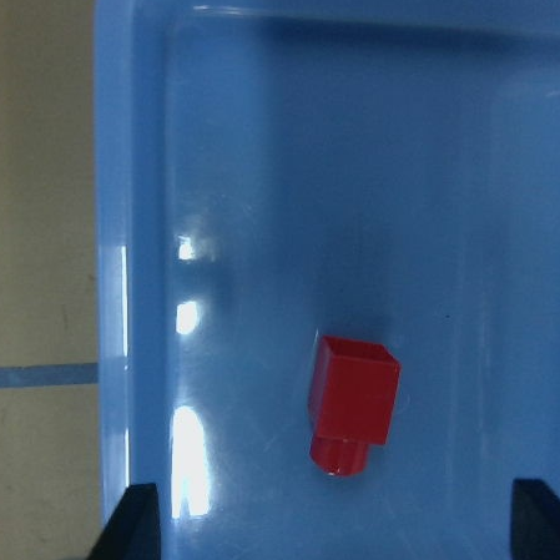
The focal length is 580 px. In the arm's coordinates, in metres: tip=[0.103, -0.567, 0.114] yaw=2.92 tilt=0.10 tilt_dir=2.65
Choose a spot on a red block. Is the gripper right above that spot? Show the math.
Red block: pixel (356, 374)
Going straight down, the gripper lands at: (289, 372)
Gap right in the picture ≈ 0.025 m
Gap up in the picture ≈ 0.007 m
Picture right, in the arm's axes = (cos(yaw), sin(yaw)) = (cos(2.92), sin(2.92)) = (-0.976, 0.220)
Picture up, in the arm's axes = (-sin(yaw), cos(yaw)) = (-0.220, -0.976)
Move = gap right · picture right + gap up · picture up = 0.025 · (-0.976, 0.220) + 0.007 · (-0.220, -0.976) = (-0.026, -0.001) m
Target = tip + move = (0.103, -0.567) + (-0.026, -0.001) = (0.077, -0.568) m
Length of the move = √((-0.026)² + (-0.001)²) = 0.026 m
Lined up (within 0.02 m)? 0.026 ≥ 0.02, so no
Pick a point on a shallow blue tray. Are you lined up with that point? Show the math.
Shallow blue tray: pixel (434, 172)
Going straight down, the gripper lands at: (289, 372)
Gap right in the picture ≈ 0.068 m
Gap up in the picture ≈ 0.092 m
Picture right, in the arm's axes = (cos(yaw), sin(yaw)) = (cos(2.92), sin(2.92)) = (-0.976, 0.220)
Picture up, in the arm's axes = (-sin(yaw), cos(yaw)) = (-0.220, -0.976)
Move = gap right · picture right + gap up · picture up = 0.068 · (-0.976, 0.220) + 0.092 · (-0.220, -0.976) = (-0.087, -0.075) m
Target = tip + move = (0.103, -0.567) + (-0.087, -0.075) = (0.016, -0.642) m
Length of the move = √((-0.087)² + (-0.075)²) = 0.115 m
Lined up (within 0.02 m)? 0.115 ≥ 0.02, so no
